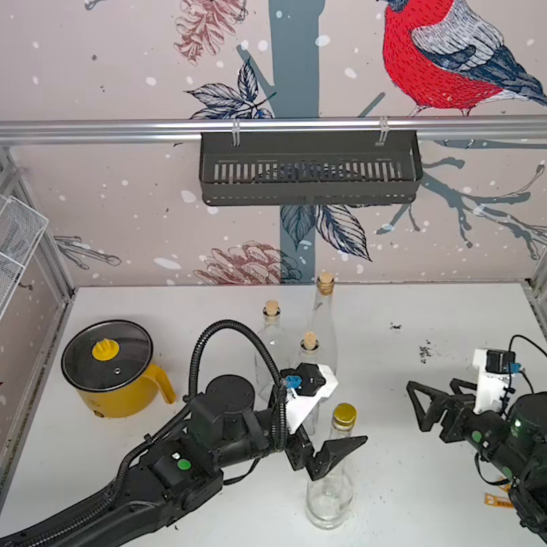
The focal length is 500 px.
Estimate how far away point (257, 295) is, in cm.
126.0
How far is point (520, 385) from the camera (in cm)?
67.1
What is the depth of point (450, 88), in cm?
91.9
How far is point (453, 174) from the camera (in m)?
1.048
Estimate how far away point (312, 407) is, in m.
0.602
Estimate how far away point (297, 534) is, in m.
0.868
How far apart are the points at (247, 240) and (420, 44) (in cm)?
53.5
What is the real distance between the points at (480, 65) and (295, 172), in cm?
39.4
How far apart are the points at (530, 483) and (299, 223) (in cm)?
74.0
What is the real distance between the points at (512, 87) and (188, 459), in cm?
87.3
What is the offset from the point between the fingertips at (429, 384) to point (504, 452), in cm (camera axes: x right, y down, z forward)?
5.6, 7.3, -14.1
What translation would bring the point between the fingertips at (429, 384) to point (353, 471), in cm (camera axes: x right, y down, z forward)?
-11.7, 14.6, 2.6
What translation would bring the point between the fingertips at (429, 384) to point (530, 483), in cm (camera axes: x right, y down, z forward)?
6.7, 10.0, -18.6
